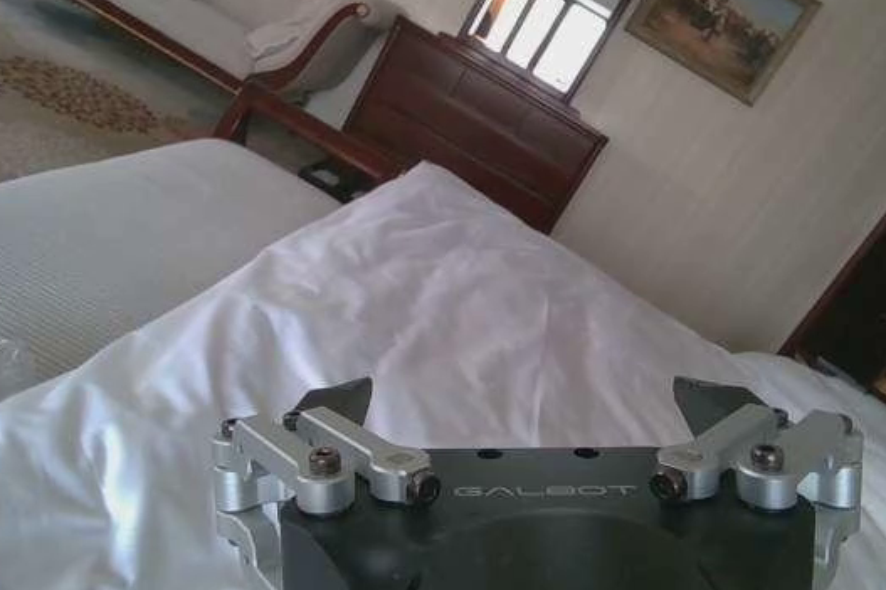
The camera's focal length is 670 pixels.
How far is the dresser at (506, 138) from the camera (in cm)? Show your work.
True size ~ 113.3 cm
Edges: (372, 70), (583, 178)
Apparent size = sqrt((583 - 372)**2 + (178 - 70)**2) = 237 px
Depth = focal length * true size / apparent size = 670 * 113.3 / 237 = 320.3 cm
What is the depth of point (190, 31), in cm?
288.5
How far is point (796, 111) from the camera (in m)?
3.489
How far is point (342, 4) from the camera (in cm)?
283.3
